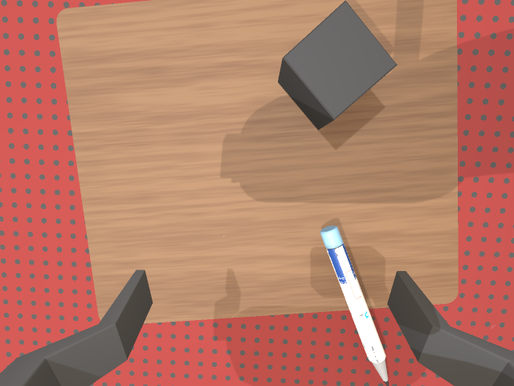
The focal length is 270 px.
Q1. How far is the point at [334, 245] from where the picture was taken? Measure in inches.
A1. Estimated at 8.1in.

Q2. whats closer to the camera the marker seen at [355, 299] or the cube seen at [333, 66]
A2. The cube, I think.

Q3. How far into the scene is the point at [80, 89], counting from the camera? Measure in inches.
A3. Looks like 8.3in.

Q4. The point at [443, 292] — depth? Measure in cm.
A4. Roughly 22.3cm.

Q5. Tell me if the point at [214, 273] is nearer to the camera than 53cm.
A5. Yep

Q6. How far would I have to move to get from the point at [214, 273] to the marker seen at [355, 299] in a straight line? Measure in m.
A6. Around 0.114m.

